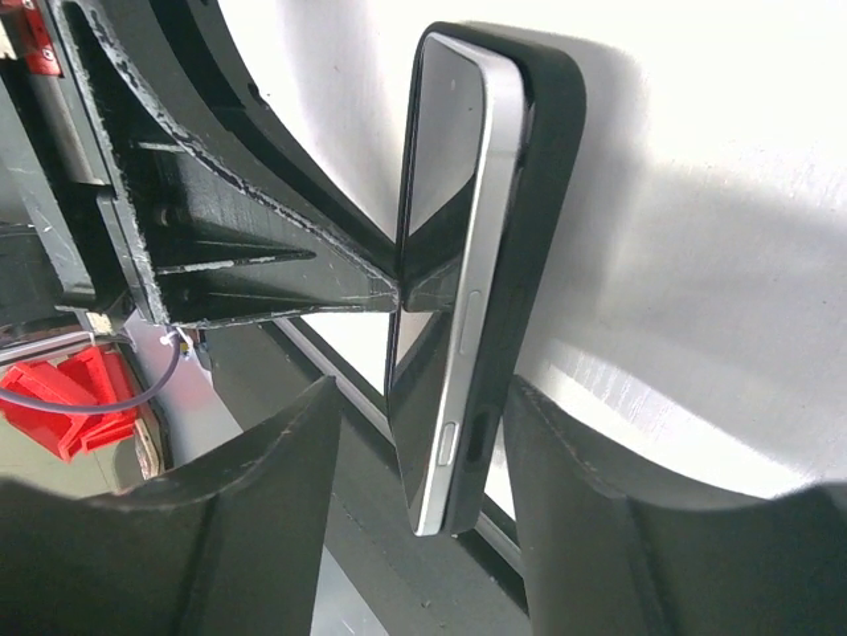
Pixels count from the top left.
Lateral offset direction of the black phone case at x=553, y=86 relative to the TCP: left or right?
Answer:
Right, that's it.
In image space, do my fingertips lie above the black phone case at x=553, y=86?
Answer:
No.
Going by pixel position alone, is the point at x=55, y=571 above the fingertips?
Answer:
No.
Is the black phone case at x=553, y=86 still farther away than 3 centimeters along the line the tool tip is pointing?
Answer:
No.
